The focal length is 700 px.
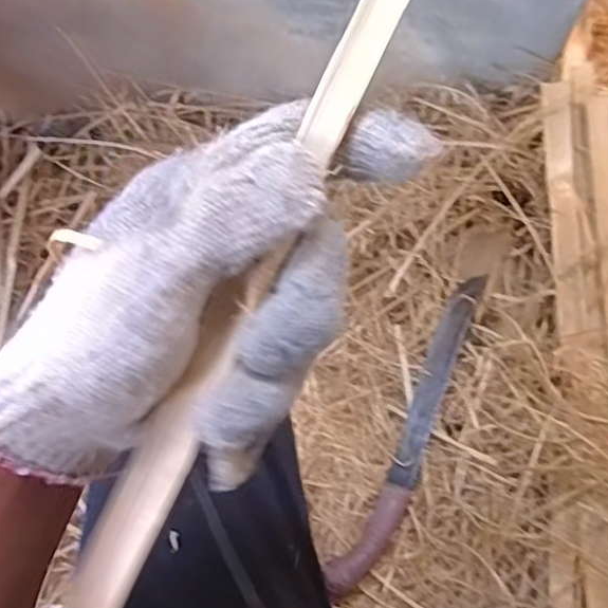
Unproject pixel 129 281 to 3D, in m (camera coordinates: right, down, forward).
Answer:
(-0.048, -0.006, 0.195)

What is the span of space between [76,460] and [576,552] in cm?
64.9

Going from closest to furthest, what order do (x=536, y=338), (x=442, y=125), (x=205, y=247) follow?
(x=205, y=247)
(x=536, y=338)
(x=442, y=125)

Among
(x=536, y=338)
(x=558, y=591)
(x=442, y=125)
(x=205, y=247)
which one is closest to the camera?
(x=205, y=247)

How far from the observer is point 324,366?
869 millimetres

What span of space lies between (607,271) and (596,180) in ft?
0.360

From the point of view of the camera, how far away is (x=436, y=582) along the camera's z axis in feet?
2.494

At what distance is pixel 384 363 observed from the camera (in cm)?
86.5

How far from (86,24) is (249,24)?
0.697 ft

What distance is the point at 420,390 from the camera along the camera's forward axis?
84.0cm

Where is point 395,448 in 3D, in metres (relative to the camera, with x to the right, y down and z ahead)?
(0.107, 0.170, 0.807)

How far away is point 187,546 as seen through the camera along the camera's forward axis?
0.452 meters

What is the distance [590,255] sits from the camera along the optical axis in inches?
31.72

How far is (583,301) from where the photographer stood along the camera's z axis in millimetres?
807

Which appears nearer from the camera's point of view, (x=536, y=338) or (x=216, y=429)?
(x=216, y=429)

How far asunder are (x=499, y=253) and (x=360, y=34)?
2.457 feet

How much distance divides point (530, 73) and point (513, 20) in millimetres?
92

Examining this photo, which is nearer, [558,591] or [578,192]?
[558,591]

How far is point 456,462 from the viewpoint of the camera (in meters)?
0.789

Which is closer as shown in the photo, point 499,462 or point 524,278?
point 499,462

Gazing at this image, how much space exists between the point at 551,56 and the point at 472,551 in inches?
25.27

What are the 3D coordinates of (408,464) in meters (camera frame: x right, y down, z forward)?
(0.119, 0.183, 0.786)

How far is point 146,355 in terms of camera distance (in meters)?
0.202
